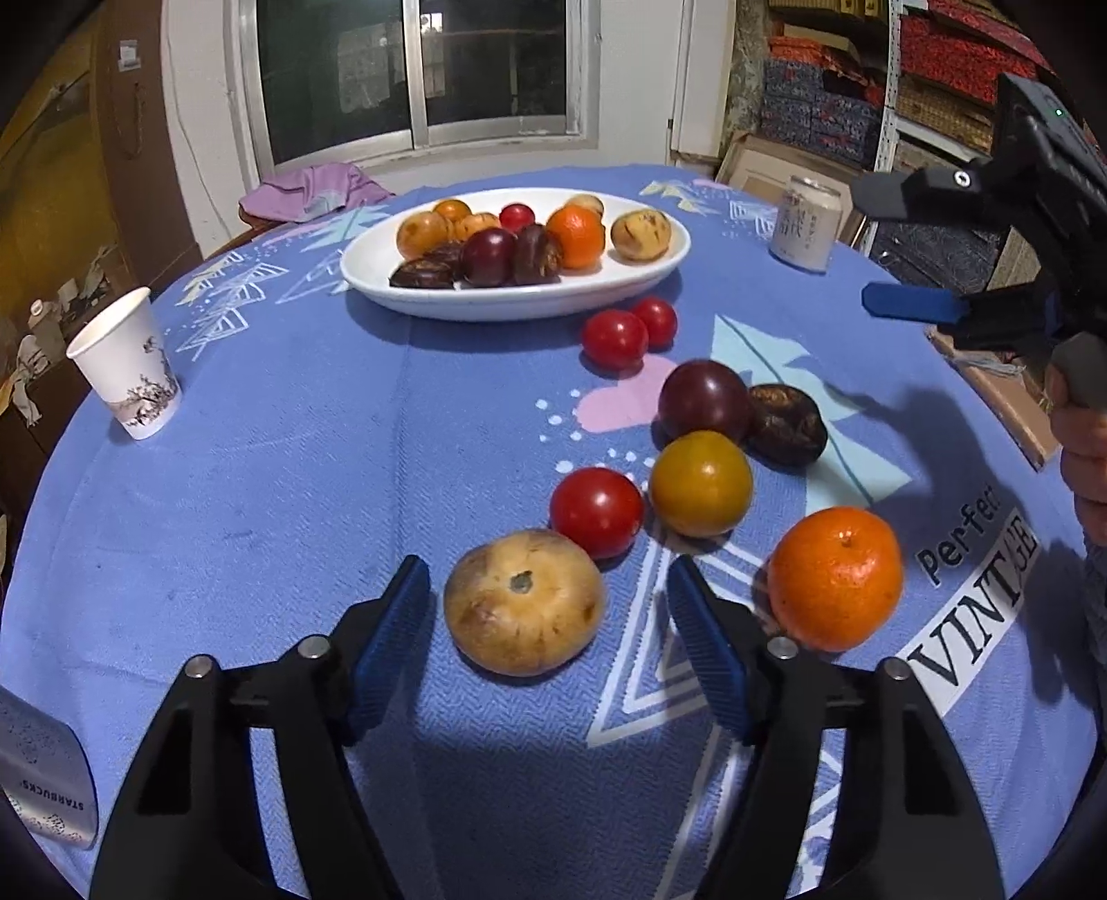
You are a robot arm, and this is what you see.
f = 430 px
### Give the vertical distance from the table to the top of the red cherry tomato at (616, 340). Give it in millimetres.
It reaches 27 mm.

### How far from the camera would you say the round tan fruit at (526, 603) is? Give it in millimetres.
It's 104 mm away.

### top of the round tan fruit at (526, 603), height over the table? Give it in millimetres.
It reaches 29 mm.

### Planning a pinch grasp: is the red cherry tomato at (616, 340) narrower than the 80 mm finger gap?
yes

